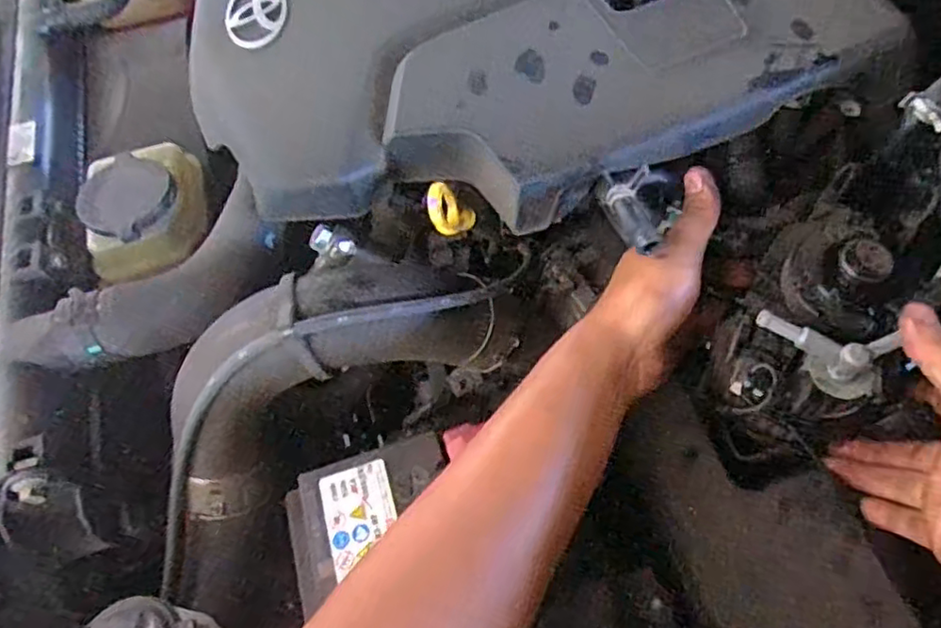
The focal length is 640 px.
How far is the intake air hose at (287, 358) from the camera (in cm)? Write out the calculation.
Edges: (168, 600), (527, 260)
Physical size ≈ 32.6 cm
Apparent size = √((527 − 168)² + (600 − 260)²) = 494 px
Distance from the camera = focal length × physical size / apparent size = 640 × 32.6 / 494 = 42.2 cm
